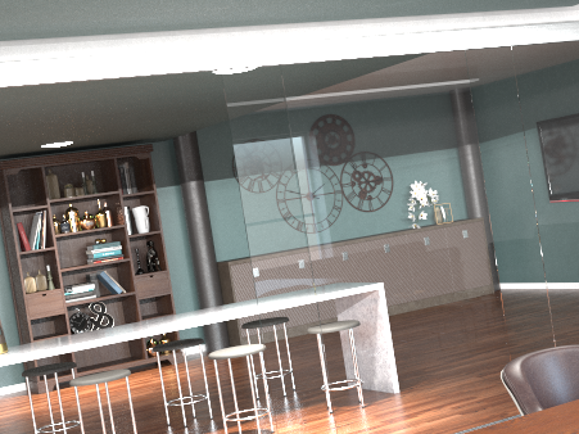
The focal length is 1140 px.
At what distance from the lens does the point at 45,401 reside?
9.33 metres

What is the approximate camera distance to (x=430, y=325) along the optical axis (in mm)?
5247

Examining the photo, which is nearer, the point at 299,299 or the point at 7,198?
the point at 299,299

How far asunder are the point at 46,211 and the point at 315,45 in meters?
5.44

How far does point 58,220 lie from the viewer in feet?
33.3

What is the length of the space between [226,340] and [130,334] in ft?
14.8

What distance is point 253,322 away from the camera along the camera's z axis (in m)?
7.76

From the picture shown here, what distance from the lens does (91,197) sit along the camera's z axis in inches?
400

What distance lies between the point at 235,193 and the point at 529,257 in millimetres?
5974

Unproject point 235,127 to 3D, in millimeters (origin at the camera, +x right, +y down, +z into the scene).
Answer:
(-226, -380, 4890)

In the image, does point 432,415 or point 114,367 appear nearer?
point 432,415

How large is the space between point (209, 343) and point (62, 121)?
3.71 m

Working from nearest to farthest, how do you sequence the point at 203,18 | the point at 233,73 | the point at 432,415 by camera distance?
the point at 203,18 → the point at 233,73 → the point at 432,415

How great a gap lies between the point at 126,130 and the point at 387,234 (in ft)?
14.3

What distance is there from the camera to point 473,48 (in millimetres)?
5416

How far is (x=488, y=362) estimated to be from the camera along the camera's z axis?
5.38m

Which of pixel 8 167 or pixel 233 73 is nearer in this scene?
pixel 233 73

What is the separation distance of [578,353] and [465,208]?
2280 mm

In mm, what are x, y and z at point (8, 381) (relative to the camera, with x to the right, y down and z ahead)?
(-2443, 1443, 10199)

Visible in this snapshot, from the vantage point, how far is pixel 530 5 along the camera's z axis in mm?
5346

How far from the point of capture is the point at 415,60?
17.4 ft

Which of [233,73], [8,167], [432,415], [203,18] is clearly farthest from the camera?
[8,167]

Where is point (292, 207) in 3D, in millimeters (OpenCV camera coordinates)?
(14, -42, 4984)
